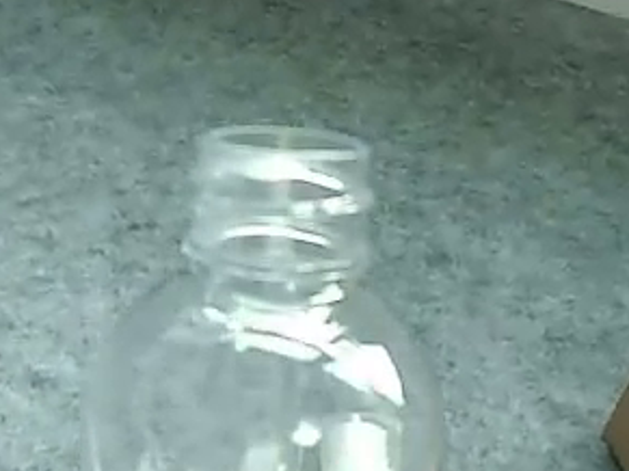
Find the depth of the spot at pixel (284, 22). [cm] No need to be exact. 38 cm
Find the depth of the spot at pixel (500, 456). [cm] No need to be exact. 25 cm
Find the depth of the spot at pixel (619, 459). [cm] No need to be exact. 25 cm
